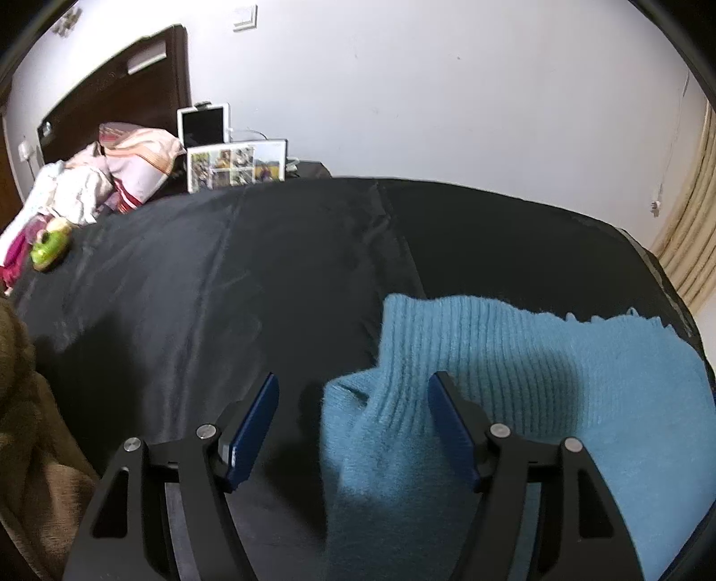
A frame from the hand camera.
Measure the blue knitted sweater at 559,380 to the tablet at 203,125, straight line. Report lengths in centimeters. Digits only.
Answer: 90.2
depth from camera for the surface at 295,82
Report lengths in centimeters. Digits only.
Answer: 61.2
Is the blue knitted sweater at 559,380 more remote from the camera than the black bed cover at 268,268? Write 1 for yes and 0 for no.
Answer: 0
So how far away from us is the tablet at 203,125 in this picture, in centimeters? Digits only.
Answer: 58.0
